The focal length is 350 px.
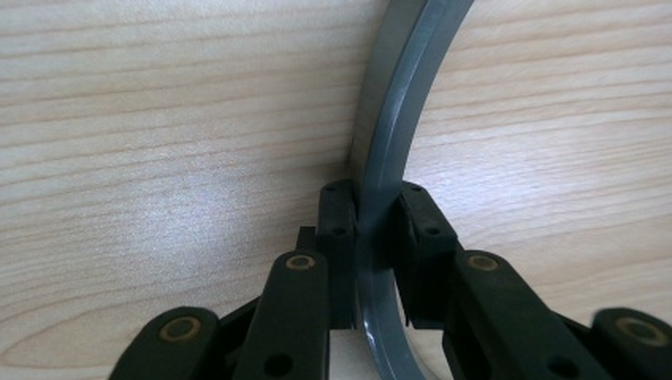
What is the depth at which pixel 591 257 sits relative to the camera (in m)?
0.139

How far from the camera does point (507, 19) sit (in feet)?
0.350

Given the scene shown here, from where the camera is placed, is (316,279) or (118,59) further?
(118,59)

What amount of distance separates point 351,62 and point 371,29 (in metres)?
0.011

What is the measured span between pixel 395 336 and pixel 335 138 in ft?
0.202

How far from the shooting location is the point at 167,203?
4.20 inches

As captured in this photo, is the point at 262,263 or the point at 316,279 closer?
the point at 316,279

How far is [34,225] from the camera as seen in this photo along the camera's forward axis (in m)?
0.102

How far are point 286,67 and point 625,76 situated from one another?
4.58 inches

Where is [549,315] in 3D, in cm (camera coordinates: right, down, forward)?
(3.5, 2.1, 5.7)

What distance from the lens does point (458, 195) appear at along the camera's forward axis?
0.121m

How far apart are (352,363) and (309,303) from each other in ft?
0.264

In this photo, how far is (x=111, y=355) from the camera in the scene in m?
0.118

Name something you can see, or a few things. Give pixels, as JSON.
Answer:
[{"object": "grey ring", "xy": [381, 170]}]

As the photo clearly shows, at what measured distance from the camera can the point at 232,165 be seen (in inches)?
4.19

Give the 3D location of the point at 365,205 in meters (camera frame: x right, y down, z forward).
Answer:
(0.007, 0.003, 0.087)

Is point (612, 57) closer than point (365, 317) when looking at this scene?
No

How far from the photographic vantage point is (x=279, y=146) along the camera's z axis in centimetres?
10.7
